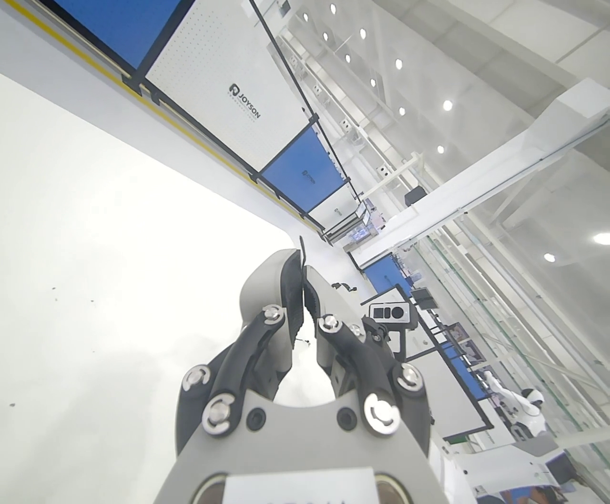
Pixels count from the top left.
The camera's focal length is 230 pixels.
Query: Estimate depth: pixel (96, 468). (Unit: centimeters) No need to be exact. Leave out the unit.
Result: 15
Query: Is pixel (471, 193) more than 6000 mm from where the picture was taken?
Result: nope
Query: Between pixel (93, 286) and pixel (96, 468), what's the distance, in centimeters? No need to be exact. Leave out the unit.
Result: 16
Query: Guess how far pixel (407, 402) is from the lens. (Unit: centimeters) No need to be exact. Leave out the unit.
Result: 7
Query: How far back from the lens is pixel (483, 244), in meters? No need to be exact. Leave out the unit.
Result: 4.15
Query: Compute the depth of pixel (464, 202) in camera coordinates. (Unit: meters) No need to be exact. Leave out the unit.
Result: 3.10
